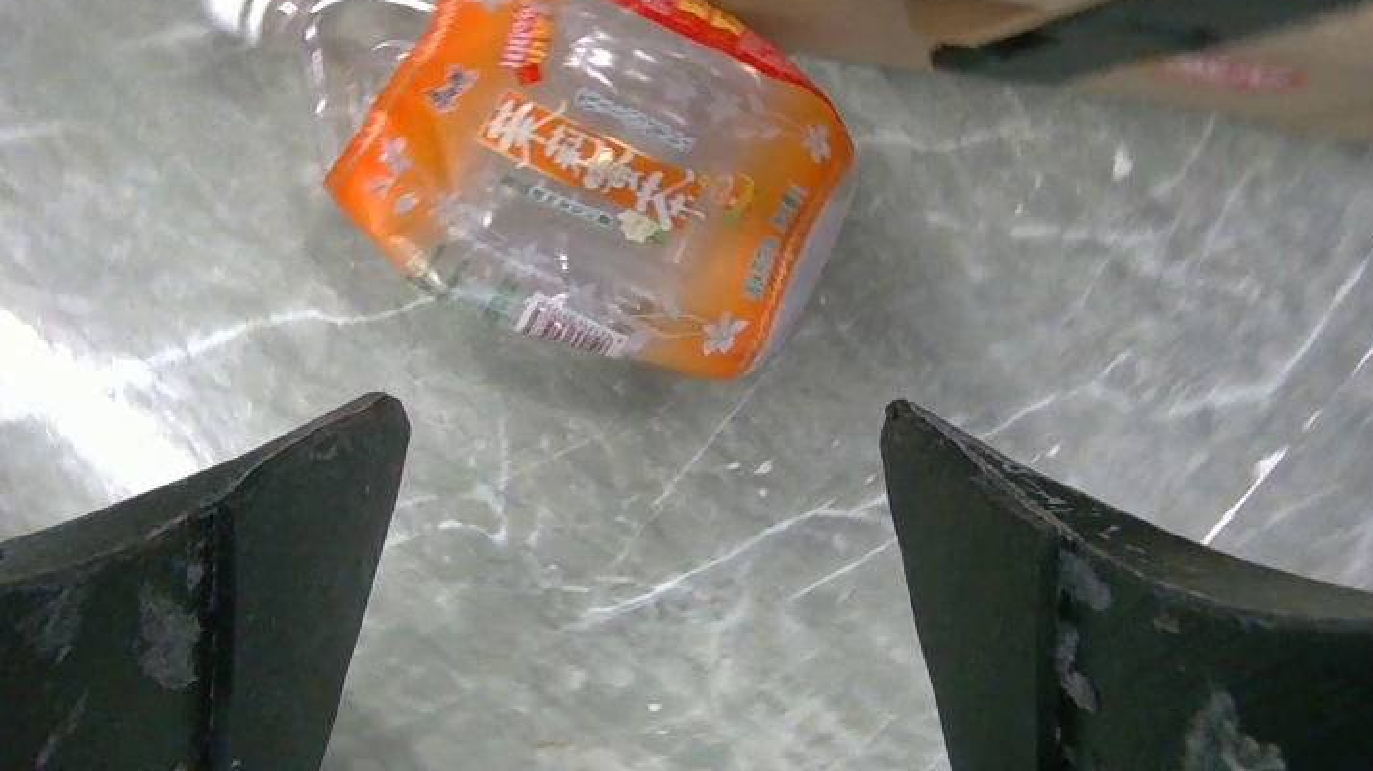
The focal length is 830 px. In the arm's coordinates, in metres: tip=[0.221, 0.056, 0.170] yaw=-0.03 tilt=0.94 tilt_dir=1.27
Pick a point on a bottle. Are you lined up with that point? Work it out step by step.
Bottle: at (589, 154)
Going straight down, the gripper lands at: (510, 362)
Gap right in the picture ≈ 0.017 m
Gap up in the picture ≈ 0.068 m
Picture right, in the arm's axes = (cos(yaw), sin(yaw)) = (cos(-0.03), sin(-0.03)) = (1.000, -0.030)
Picture up, in the arm's axes = (-sin(yaw), cos(yaw)) = (0.030, 1.000)
Move = gap right × picture right + gap up × picture up = 0.017 × (1.000, -0.030) + 0.068 × (0.030, 1.000) = (0.019, 0.067) m
New position = tip + move = (0.221, 0.056) + (0.019, 0.067) = (0.240, 0.123) m
Distance to move = √(0.019² + 0.067²) = 0.070 m
Lined up (within 0.02 m)? 0.070 ≥ 0.02, so no
